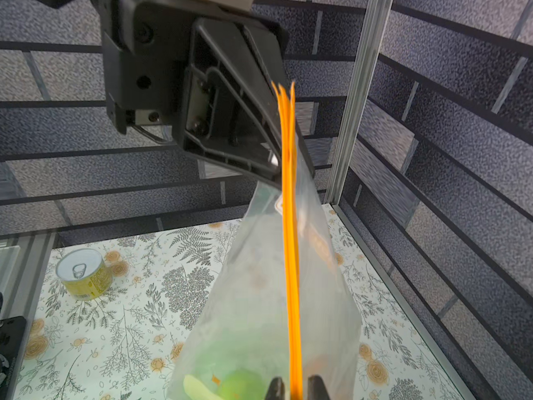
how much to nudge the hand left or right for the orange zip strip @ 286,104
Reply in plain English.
The TCP must translate sideways to align with the orange zip strip @ 286,104, by 0.003 m left.

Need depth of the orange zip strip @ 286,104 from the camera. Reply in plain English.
The orange zip strip @ 286,104 sits 0.118 m from the camera.

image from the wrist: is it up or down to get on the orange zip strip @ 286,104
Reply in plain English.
As shown by the wrist cam, the gripper reaches the orange zip strip @ 286,104 in aim by moving up.

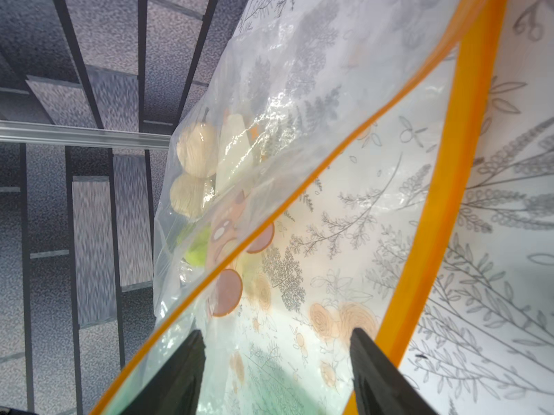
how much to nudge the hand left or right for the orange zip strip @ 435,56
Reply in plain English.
The TCP must translate sideways to align with the orange zip strip @ 435,56, by 0.077 m right.

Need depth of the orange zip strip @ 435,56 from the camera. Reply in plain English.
The orange zip strip @ 435,56 sits 0.113 m from the camera.

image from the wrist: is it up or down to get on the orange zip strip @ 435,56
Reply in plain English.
As shown by the wrist cam, the gripper reaches the orange zip strip @ 435,56 in aim by moving up.

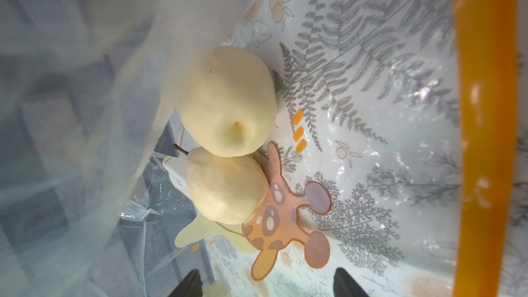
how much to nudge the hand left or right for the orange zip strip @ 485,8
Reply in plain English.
The TCP must translate sideways to align with the orange zip strip @ 485,8, by 0.074 m right.

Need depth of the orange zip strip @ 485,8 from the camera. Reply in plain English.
The orange zip strip @ 485,8 sits 0.066 m from the camera.

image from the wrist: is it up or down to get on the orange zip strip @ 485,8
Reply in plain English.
As shown by the wrist cam, the gripper reaches the orange zip strip @ 485,8 in aim by moving up.

